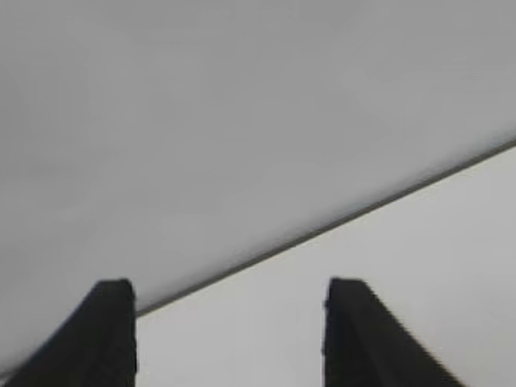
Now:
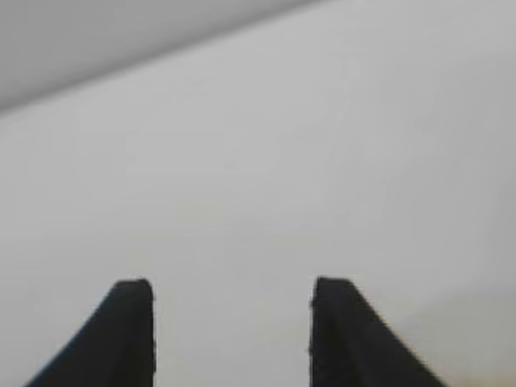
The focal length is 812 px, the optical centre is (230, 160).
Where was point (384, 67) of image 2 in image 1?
out of view
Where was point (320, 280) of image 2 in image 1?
on the gripper
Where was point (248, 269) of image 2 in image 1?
out of view
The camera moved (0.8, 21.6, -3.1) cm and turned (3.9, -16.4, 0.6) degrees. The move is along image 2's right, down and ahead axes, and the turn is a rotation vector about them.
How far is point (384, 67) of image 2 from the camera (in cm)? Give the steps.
Same point in image 1: out of view, so can't triangulate
Depth ~ 39.9 cm
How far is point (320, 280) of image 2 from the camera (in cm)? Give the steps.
Same point in image 1: it moves with the camera, so can't triangulate
Depth ~ 12.3 cm
